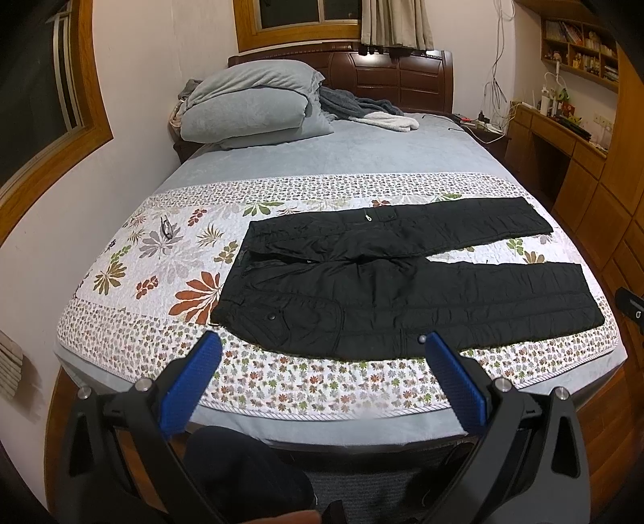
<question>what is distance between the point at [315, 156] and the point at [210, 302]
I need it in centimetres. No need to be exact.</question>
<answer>Around 81 centimetres.</answer>
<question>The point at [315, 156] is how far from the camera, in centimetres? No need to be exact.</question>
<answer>Around 103 centimetres.</answer>
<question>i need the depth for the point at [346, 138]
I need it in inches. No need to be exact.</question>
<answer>Around 46 inches.</answer>
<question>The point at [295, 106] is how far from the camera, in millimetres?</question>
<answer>Around 1028 millimetres.</answer>
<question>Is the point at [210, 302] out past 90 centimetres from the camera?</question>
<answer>No.</answer>
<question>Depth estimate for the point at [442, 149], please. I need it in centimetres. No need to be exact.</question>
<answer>Around 104 centimetres.</answer>
